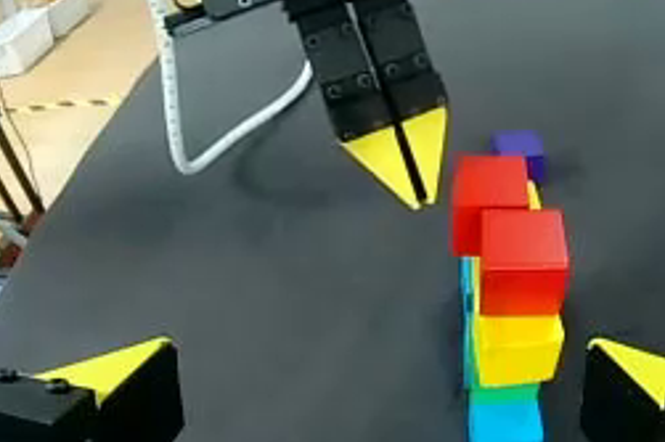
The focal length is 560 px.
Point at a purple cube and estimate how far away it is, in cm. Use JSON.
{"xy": [523, 138], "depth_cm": 39.1}
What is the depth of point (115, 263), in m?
0.357
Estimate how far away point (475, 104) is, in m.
0.480
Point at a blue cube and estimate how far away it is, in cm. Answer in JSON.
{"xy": [504, 430], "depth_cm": 22.1}
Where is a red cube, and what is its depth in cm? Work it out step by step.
Pixel: (523, 263)
Edges: (524, 213), (524, 316)
Size in the image = 316 − 213 = 103 px
Physical size ≈ 3.8 cm
Depth = focal length × physical size / size in the image = 560 × 3.8 / 103 = 20.7 cm
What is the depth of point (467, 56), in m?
0.550
